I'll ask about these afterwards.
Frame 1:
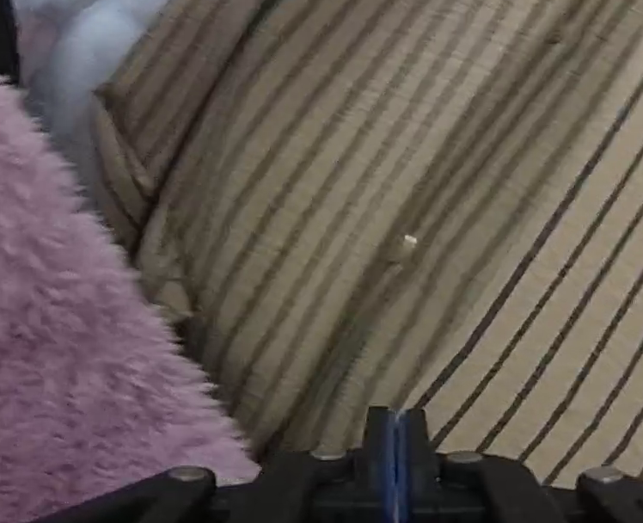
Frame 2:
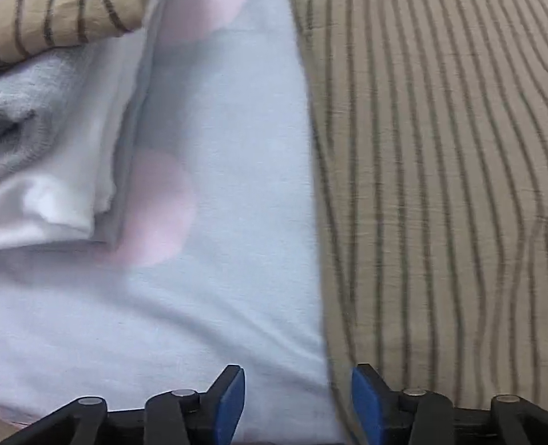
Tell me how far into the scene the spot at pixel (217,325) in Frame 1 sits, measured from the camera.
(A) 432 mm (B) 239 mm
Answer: (B)
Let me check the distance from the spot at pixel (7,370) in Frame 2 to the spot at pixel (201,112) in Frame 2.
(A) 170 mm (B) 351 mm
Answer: (A)
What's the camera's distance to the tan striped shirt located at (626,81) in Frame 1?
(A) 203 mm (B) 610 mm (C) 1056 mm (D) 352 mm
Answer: (A)
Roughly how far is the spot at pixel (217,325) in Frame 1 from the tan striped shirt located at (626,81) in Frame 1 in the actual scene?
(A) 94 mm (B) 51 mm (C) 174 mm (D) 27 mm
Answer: (C)
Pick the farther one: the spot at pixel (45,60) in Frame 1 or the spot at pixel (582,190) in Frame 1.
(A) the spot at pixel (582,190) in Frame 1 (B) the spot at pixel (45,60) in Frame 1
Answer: (B)
